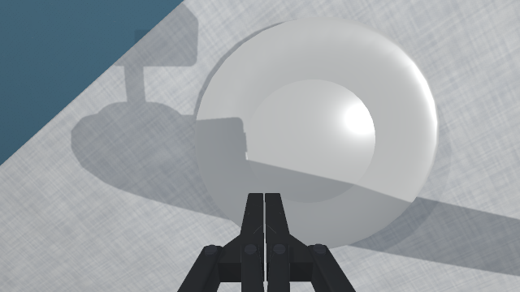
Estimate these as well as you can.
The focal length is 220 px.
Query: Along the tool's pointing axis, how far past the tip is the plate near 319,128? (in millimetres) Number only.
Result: 96
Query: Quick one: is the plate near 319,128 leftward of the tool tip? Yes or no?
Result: no
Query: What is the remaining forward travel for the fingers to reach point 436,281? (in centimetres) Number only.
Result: 7
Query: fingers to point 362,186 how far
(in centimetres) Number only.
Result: 14
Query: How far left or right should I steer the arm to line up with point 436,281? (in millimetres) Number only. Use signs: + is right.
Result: +197
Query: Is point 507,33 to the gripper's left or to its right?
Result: right
